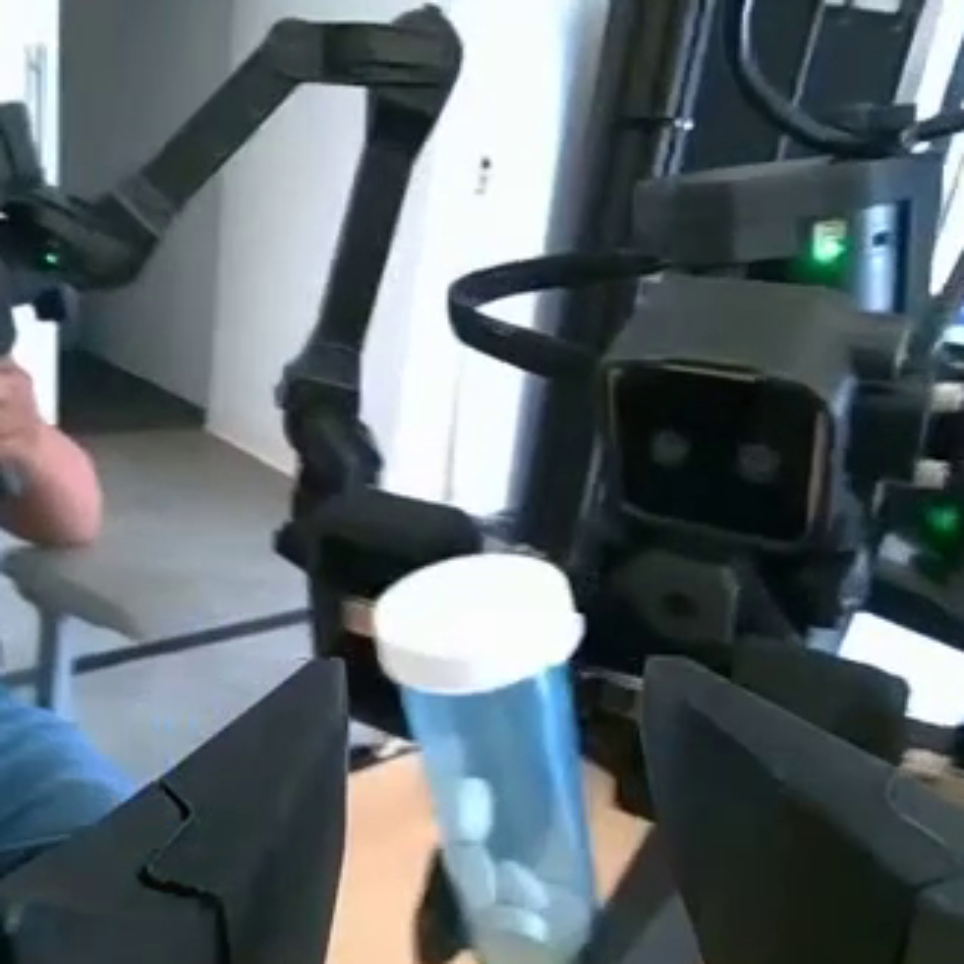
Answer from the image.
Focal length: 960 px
How far forward along the approach axis does the light blue bottle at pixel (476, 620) sit relative to the gripper's fingertips? Measure in cm. 2.5 cm
Could you work out how far sideways the hand needs to shift to line up with the light blue bottle? Measure in cm. 0.3 cm left
